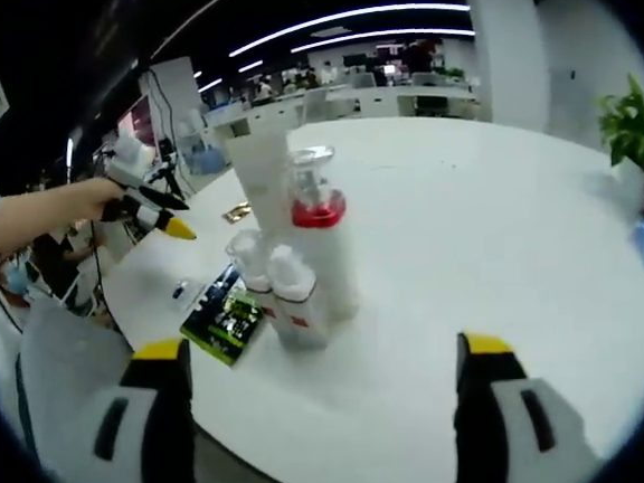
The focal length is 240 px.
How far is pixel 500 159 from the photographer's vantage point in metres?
0.44

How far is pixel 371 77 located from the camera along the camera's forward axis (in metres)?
3.07

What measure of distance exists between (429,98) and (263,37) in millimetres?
3836

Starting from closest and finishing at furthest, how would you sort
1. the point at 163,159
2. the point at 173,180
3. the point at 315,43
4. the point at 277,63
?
the point at 163,159, the point at 173,180, the point at 315,43, the point at 277,63

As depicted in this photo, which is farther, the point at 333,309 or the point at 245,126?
the point at 245,126

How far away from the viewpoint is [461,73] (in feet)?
10.93

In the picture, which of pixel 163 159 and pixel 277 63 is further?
pixel 277 63

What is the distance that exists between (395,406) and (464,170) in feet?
1.55

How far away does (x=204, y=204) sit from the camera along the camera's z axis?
577mm

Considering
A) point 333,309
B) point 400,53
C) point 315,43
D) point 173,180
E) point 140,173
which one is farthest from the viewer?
point 315,43

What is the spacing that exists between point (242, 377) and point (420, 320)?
190mm

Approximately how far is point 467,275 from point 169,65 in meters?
5.35

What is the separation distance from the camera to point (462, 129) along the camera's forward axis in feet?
2.18

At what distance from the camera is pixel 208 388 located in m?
0.19

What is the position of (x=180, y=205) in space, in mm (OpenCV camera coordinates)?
(-260, -65, 372)

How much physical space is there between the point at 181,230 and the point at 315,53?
5664 millimetres

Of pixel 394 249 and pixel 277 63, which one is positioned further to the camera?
pixel 277 63

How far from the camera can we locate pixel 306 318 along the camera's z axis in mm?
179

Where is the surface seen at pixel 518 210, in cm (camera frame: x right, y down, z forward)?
(33.4, -4.9, 29.3)

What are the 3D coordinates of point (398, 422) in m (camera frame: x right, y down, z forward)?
(0.062, 0.147, 0.141)

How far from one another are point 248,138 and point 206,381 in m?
0.24

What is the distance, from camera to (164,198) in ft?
1.13

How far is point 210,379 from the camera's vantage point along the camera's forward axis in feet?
0.66
